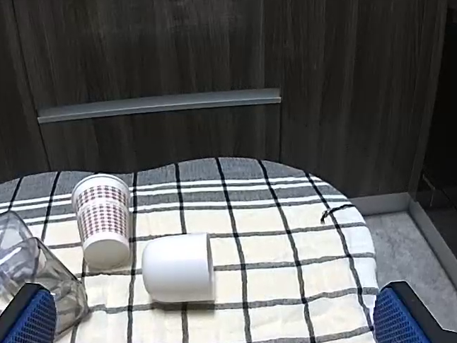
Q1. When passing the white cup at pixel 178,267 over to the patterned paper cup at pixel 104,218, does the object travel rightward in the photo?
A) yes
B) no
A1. B

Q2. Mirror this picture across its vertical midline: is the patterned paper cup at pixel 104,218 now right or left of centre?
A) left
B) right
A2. B

